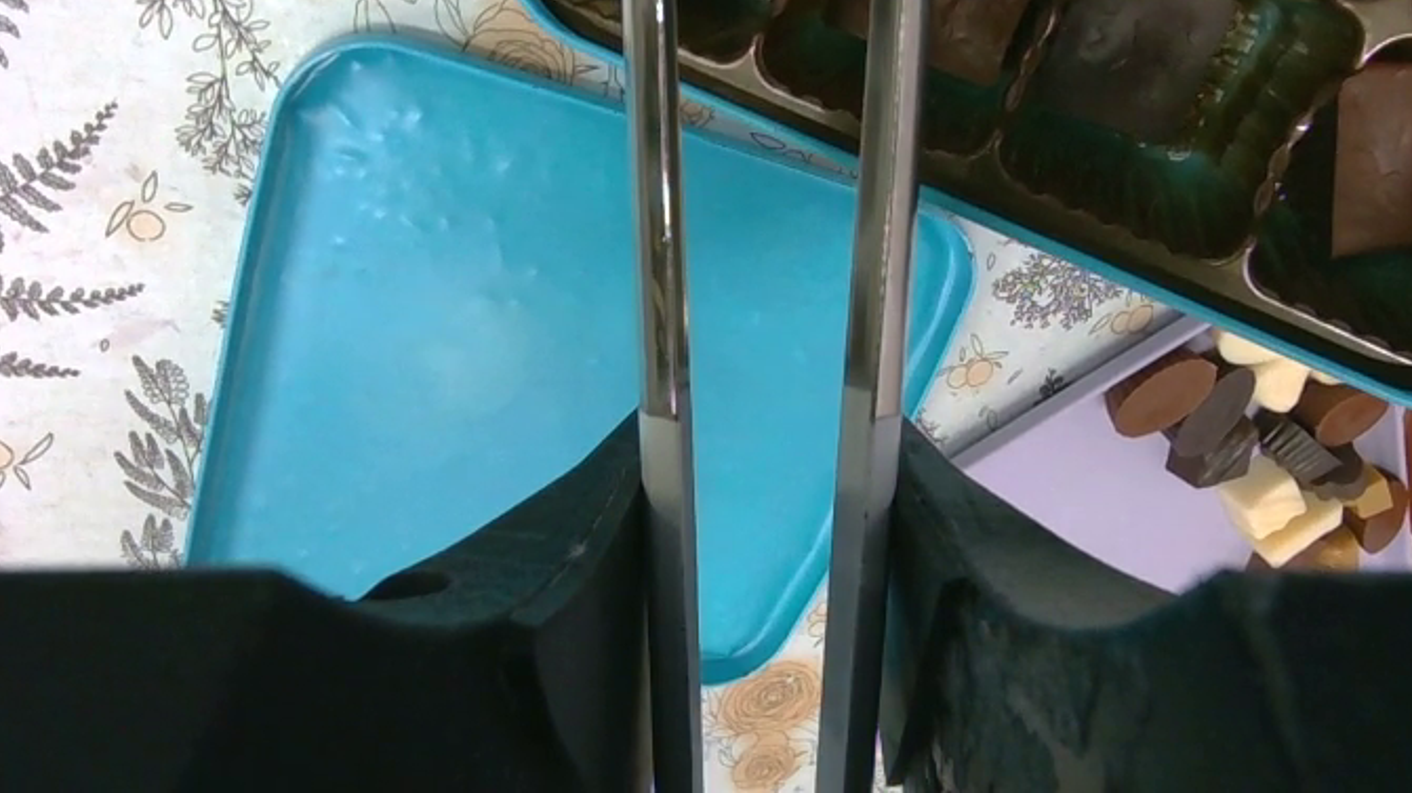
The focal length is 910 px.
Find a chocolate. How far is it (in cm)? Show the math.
Pixel: (1387, 93)
Opposite edges: (1371, 250), (1390, 64)
Apparent size = sqrt((1390 - 1371)^2 + (250 - 64)^2) = 187 px
Physical size ≈ 3.0 cm
Depth = focal length * physical size / apparent size = 910 * 3.0 / 187 = 14.6 cm
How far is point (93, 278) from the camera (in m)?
0.205
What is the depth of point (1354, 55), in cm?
14.4
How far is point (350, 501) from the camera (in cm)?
24.8
